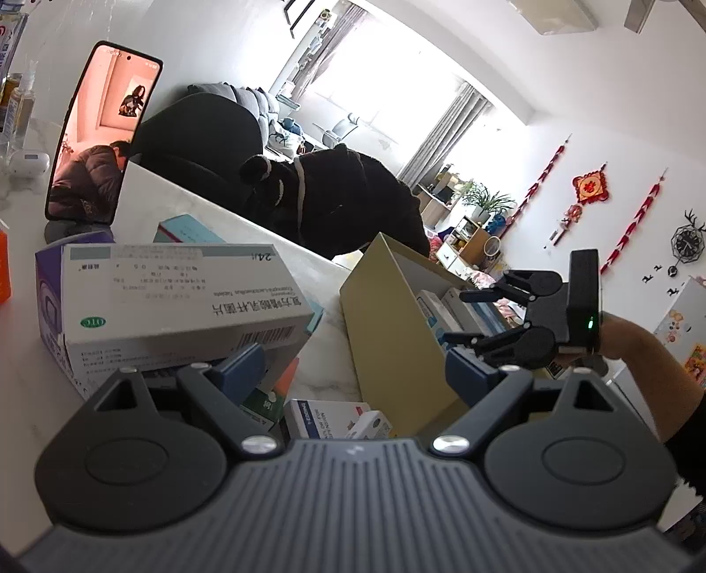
**From the camera, how far is the point at [583, 124] (centimeters)?**
About 270 cm from the camera.

**what is distance of the point at [352, 348] to the camera
Answer in centimeters.**
Roughly 40 cm.

**Find the distance between the point at [352, 348] and the point at [583, 124]. Answer in centimeters.**
Estimated: 383 cm.

**Which is nearer to us in this shot, the point at [624, 169] or the point at [392, 411]?**
The point at [392, 411] is closest.

